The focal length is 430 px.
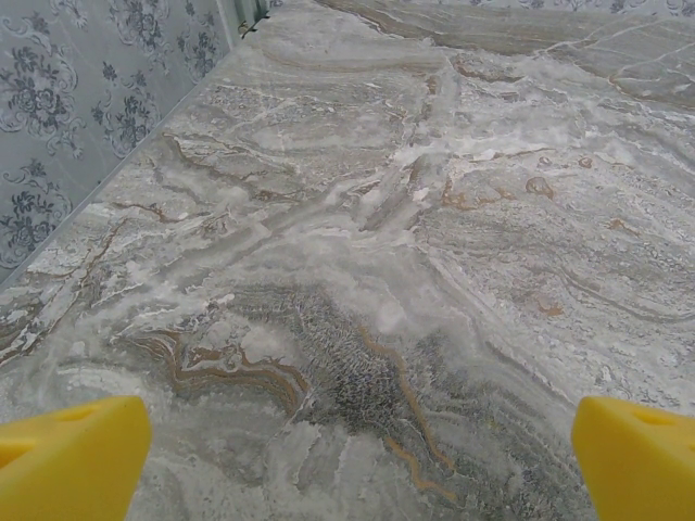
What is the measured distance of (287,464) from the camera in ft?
0.47

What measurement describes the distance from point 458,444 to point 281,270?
104 millimetres

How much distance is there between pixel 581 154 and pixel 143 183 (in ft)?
0.81

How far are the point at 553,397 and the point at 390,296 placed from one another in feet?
0.24

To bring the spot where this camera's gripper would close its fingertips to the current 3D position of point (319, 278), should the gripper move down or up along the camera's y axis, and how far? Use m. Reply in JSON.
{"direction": "up", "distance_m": 0.027}

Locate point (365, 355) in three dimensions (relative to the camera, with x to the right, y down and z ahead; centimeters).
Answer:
(0.5, 3.7, 16.8)

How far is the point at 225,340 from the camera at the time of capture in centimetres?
17.6

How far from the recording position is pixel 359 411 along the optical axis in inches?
6.07

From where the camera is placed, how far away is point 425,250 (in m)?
0.20

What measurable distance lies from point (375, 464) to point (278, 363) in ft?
0.17

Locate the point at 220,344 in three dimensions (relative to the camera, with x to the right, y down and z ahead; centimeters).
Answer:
(-5.4, 3.4, 17.5)

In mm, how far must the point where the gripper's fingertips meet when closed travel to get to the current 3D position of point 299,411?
69

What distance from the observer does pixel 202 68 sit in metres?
0.41

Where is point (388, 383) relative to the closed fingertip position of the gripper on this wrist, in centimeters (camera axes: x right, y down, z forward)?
(1.2, 1.1, 6.7)

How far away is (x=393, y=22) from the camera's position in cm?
35.5

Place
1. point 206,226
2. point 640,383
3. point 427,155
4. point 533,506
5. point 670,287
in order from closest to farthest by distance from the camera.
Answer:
point 533,506 → point 640,383 → point 670,287 → point 206,226 → point 427,155

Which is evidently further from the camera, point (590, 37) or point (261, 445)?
point (590, 37)

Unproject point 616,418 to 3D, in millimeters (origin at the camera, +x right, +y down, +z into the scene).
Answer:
(49, 29, 78)

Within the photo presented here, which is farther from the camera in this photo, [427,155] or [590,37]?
[590,37]

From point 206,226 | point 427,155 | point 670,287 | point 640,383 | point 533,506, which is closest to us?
point 533,506

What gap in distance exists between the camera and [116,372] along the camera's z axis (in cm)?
17.1

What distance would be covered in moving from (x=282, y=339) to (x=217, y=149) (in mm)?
142

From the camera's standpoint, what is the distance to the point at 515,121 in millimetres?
256

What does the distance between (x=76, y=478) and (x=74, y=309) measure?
0.475 ft

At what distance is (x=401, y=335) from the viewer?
6.78 inches

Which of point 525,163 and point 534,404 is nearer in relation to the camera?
point 534,404

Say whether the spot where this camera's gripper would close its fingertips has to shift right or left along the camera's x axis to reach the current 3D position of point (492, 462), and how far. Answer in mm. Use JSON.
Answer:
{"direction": "right", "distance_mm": 45}
